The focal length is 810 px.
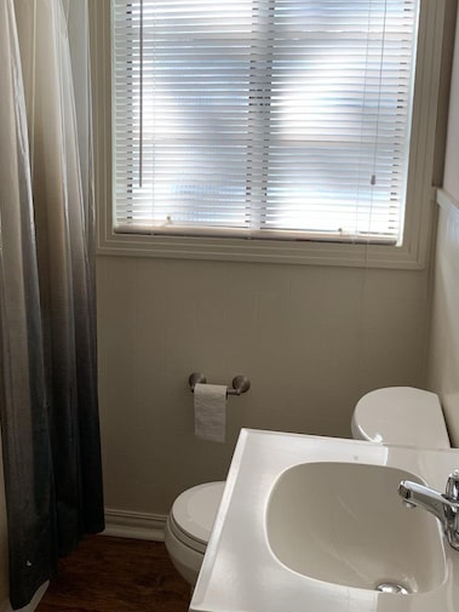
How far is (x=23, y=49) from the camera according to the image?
7.43 ft

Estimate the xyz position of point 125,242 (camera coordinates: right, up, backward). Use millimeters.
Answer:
(-370, 224, -2844)

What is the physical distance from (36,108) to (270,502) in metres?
1.37

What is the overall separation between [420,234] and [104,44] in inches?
48.9

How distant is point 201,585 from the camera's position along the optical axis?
1.35m

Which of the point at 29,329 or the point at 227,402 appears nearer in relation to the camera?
the point at 29,329

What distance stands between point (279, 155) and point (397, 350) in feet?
2.55

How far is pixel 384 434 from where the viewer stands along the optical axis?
215 cm

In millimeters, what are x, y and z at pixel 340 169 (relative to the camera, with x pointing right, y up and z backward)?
(371, 458, -2707)

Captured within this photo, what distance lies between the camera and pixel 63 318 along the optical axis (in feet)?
8.15

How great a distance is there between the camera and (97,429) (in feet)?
8.89

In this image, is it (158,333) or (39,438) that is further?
(158,333)

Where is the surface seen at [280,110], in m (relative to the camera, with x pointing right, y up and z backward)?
(0.17, 0.65, -2.69)

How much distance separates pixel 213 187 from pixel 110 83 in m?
0.51

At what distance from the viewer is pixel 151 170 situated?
2816 mm

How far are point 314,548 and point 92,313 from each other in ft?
4.19

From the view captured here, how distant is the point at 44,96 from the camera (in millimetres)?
2339

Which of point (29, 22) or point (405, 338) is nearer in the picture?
point (29, 22)

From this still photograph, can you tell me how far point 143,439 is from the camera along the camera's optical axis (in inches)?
119

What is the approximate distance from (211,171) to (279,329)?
598 mm

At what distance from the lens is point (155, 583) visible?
2786mm
